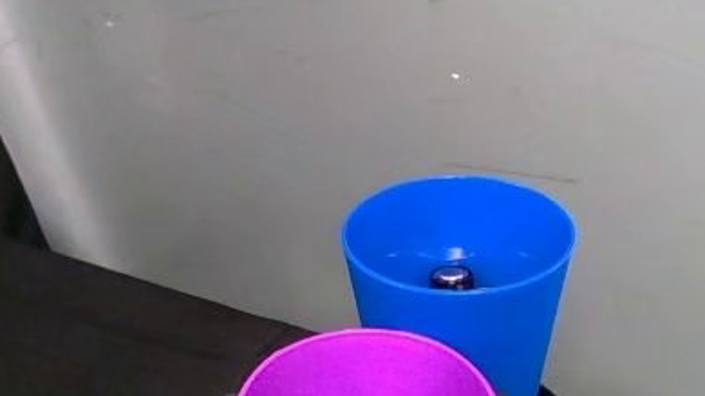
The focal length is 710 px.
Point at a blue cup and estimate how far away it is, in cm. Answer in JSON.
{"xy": [490, 226], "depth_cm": 23.8}
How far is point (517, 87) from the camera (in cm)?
59.3
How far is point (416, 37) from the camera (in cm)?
61.5
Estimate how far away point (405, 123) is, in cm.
66.6
